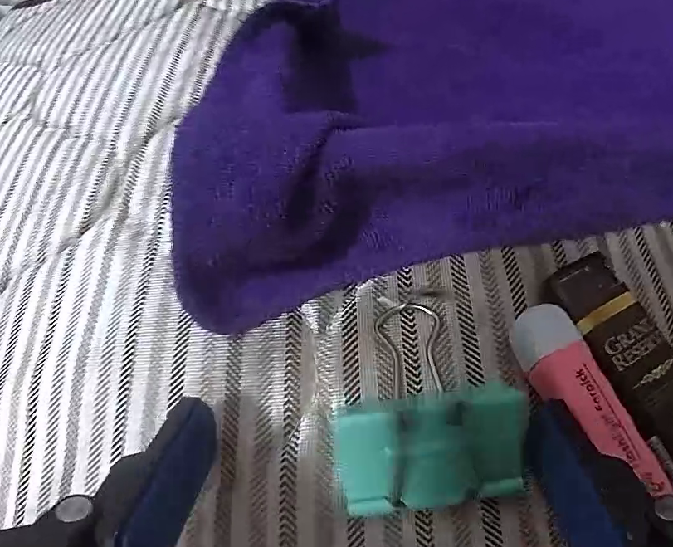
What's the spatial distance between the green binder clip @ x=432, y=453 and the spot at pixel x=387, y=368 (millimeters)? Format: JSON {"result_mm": 29}
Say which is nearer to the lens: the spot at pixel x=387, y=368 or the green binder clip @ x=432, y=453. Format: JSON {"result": "green binder clip @ x=432, y=453"}
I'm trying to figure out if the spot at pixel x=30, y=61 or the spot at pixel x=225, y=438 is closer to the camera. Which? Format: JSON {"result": "spot at pixel x=225, y=438"}
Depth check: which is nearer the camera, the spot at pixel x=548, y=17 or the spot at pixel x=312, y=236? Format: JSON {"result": "spot at pixel x=312, y=236"}
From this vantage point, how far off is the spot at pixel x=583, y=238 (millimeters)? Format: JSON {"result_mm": 144}
